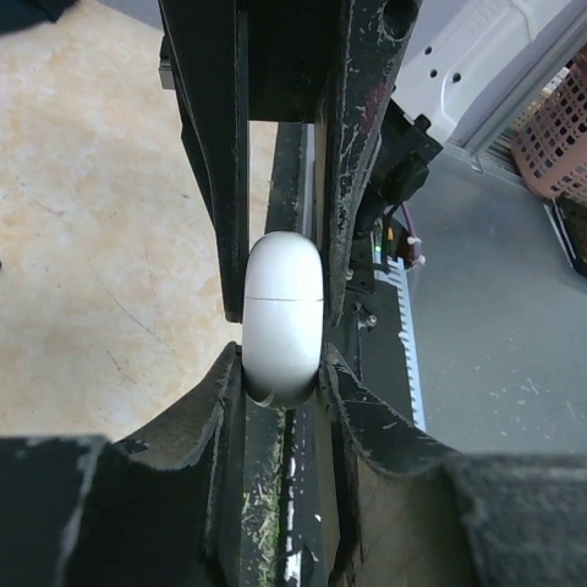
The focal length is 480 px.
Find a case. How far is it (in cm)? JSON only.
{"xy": [281, 316], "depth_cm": 11.6}
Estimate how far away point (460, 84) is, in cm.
39.1
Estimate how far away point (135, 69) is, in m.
0.55
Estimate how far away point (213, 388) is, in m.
0.11
